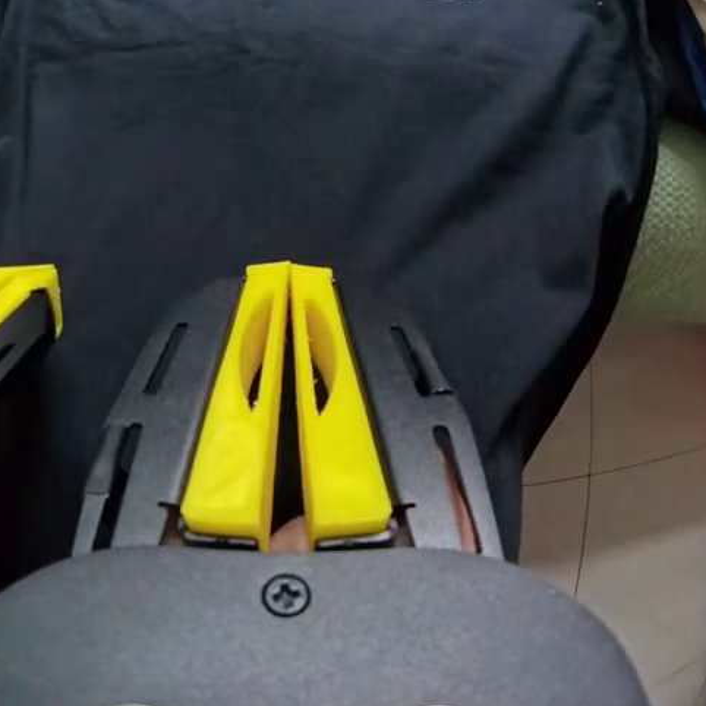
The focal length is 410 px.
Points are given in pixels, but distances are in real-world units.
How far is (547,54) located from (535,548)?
2.616 feet

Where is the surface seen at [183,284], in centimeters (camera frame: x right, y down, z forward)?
(-9.2, -3.6, 20.8)

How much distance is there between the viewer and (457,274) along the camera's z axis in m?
0.219

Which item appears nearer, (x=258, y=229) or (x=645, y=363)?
(x=258, y=229)

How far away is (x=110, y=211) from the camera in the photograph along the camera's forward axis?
212 mm

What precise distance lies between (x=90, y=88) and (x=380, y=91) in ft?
0.691

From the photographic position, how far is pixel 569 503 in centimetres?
73.7

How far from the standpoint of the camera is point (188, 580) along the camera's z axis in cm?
4.9

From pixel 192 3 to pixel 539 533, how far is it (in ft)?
3.059

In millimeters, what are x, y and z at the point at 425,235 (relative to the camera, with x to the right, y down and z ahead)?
(42, -65, 222)

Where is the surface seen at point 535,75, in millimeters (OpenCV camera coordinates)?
(138, -190, 236)

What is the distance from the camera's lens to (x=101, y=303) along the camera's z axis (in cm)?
20.1

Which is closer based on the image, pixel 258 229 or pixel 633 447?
pixel 258 229

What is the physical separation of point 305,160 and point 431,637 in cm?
23.4

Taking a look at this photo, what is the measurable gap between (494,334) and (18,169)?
334 millimetres

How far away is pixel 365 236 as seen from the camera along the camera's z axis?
0.219 metres

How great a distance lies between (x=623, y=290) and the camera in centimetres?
27.6

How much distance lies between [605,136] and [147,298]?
0.316m

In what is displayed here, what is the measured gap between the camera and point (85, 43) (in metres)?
0.212

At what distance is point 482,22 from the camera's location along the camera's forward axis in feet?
0.787

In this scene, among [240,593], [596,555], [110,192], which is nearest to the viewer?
[240,593]

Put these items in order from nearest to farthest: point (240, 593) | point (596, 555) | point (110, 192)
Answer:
point (240, 593) < point (110, 192) < point (596, 555)
